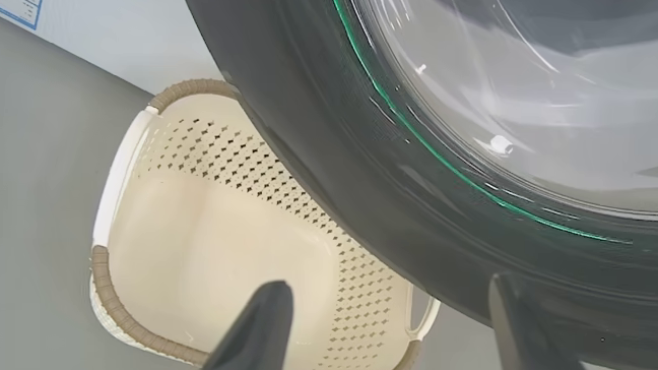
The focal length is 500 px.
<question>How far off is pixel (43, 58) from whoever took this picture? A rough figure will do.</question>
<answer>It's about 47 centimeters away.</answer>
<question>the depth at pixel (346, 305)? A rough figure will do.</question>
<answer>That's 53 centimeters.</answer>
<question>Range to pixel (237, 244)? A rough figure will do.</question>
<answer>Estimated at 52 centimeters.</answer>
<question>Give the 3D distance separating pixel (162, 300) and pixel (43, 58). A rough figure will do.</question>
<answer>That's roughly 24 centimeters.</answer>
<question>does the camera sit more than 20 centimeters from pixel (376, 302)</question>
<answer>Yes.</answer>
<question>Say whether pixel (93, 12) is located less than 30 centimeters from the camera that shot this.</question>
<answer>No.</answer>
